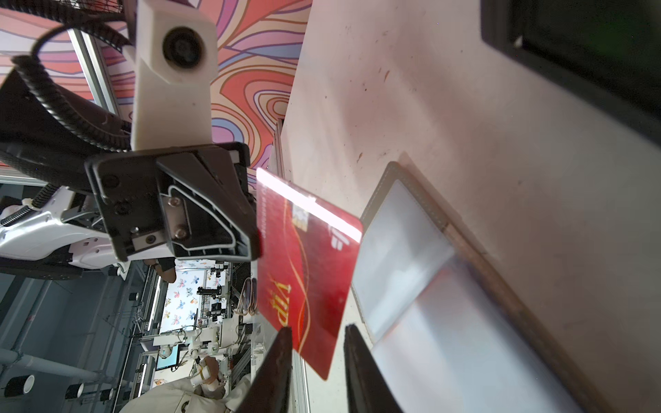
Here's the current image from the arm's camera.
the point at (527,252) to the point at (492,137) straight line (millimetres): 48
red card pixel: (307,278)
